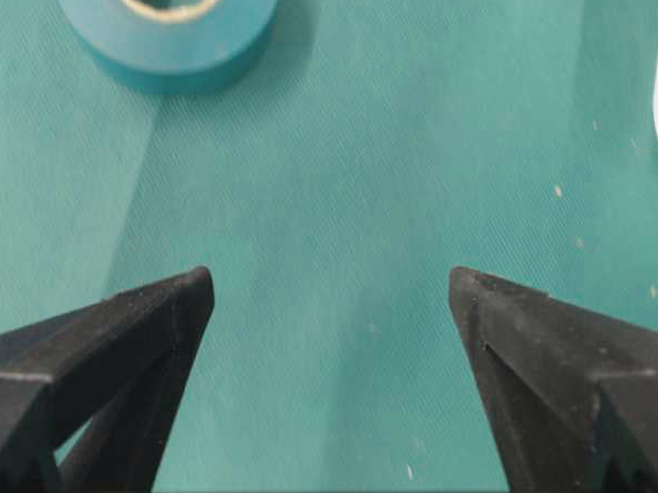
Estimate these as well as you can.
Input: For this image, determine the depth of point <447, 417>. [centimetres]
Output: Looks like 22.8 cm.
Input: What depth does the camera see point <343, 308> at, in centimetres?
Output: Looks like 23.2 cm.
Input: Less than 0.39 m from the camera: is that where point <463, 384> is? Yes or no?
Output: yes
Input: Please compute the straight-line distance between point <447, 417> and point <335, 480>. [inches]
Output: Straight line: 1.6 in.
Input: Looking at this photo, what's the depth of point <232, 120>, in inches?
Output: 9.5 in, roughly.
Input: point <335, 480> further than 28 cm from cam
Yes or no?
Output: no
